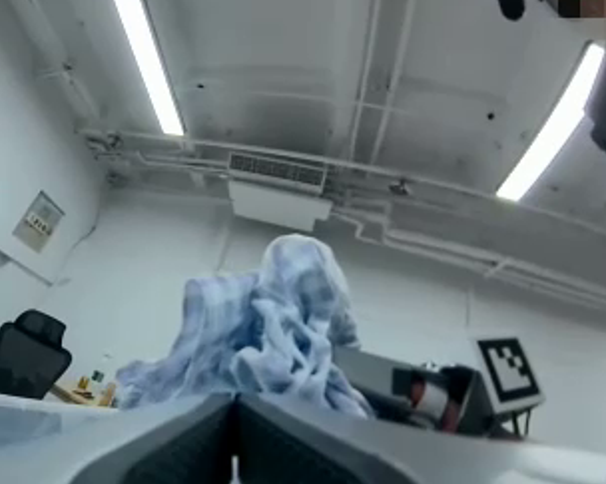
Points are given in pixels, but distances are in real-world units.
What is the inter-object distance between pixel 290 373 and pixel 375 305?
299.6cm

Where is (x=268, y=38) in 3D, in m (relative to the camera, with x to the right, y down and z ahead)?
(-0.204, -1.576, 2.075)

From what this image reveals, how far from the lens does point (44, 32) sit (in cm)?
162.0

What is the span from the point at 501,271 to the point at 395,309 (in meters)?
1.11

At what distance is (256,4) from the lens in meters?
1.84

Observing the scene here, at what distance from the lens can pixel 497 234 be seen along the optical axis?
3316mm

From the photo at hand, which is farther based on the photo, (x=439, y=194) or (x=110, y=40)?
(x=439, y=194)

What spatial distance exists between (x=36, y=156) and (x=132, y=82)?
1.22 meters

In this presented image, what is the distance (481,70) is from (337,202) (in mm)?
1640

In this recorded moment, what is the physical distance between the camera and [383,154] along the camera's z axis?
3.04m

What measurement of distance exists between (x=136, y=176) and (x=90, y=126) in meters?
0.91

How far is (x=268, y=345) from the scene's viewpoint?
0.493ft

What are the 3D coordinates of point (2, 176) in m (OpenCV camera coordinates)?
(-2.615, -0.614, 1.804)

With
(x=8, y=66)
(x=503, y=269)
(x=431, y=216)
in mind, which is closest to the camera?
(x=8, y=66)

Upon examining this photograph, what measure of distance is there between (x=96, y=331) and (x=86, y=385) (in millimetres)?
951

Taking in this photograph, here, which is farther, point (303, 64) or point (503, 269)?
point (503, 269)

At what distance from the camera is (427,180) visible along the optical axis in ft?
7.73

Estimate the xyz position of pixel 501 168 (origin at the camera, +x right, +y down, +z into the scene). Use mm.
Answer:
(2021, -721, 2884)

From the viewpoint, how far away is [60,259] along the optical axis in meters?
2.68

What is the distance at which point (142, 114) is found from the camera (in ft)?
8.93

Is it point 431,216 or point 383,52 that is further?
point 431,216

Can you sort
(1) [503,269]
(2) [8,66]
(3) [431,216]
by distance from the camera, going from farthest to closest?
(3) [431,216] → (1) [503,269] → (2) [8,66]

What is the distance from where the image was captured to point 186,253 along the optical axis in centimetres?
304.2
